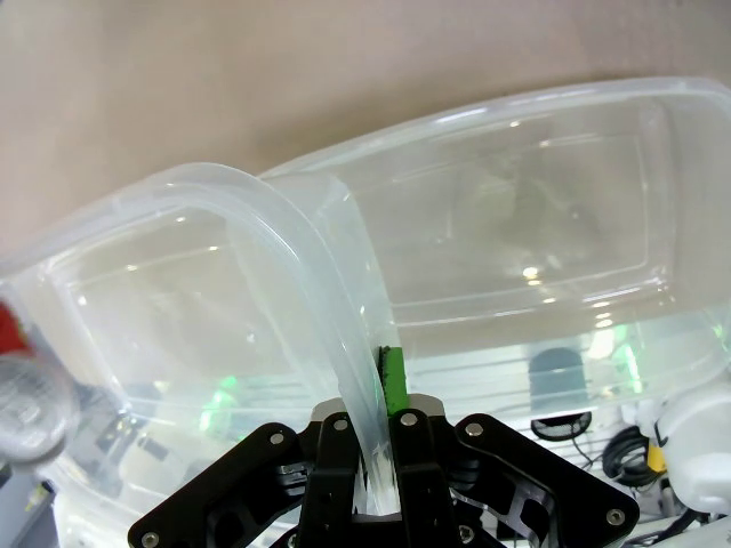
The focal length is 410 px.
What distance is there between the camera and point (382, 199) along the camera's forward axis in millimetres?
321

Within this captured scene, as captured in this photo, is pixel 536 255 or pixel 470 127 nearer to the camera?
pixel 470 127

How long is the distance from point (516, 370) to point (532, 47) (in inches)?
11.25

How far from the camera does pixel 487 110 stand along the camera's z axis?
265 mm

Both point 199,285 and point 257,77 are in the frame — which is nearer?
point 257,77

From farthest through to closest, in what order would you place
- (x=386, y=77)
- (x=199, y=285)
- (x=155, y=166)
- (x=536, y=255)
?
(x=199, y=285), (x=155, y=166), (x=536, y=255), (x=386, y=77)

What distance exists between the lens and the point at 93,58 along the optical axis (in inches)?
12.11

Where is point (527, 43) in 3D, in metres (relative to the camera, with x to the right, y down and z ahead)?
(0.109, -0.162, 0.233)

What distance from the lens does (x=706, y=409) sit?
301 millimetres

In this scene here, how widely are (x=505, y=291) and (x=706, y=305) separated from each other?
0.656ft

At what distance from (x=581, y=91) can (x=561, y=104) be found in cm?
1.8

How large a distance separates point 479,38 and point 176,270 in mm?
355

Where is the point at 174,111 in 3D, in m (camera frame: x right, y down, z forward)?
(-0.171, -0.154, 0.322)

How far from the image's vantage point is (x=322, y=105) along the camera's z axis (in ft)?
0.960

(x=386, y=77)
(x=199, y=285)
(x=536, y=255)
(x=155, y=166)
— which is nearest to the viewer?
(x=386, y=77)

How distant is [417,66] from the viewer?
0.261 metres

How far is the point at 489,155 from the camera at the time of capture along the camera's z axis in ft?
0.925

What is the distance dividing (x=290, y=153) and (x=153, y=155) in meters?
0.148

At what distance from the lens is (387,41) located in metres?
0.256

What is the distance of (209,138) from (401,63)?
0.578ft

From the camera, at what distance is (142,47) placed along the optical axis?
29.3 cm

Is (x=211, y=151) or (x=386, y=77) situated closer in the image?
(x=386, y=77)

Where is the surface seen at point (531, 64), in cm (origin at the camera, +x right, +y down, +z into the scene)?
(11.3, -14.9, 24.0)
